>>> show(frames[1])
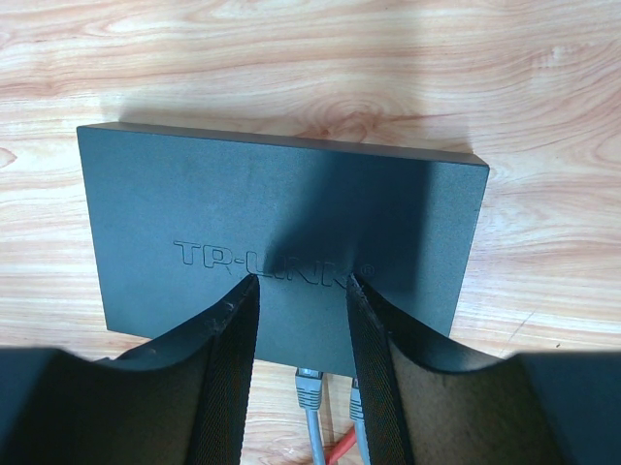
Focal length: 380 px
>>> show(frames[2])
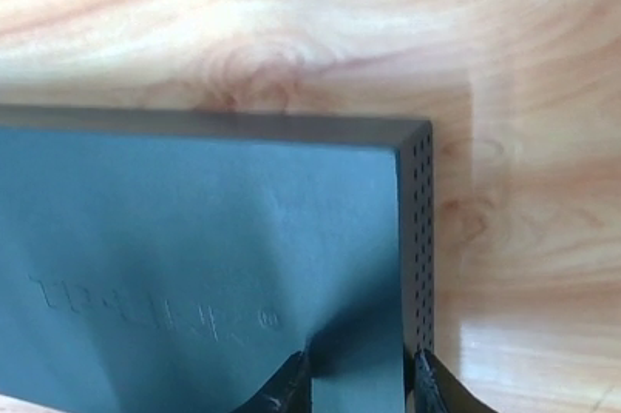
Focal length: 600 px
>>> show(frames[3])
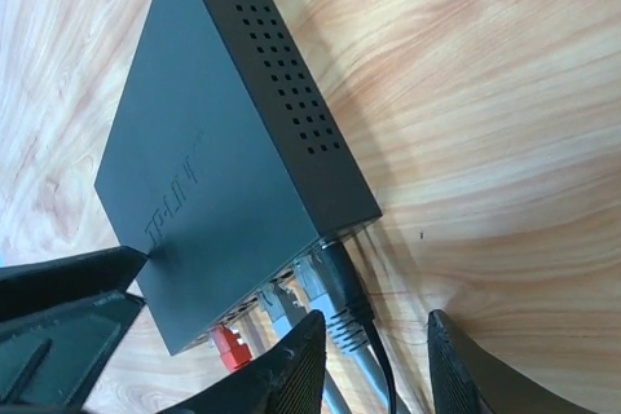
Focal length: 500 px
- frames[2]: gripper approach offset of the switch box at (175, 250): 2.1 cm.
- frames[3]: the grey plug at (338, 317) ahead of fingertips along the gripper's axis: 0.6 cm.
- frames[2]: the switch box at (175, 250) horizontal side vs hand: Left.
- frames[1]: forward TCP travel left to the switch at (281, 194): 2.1 cm.
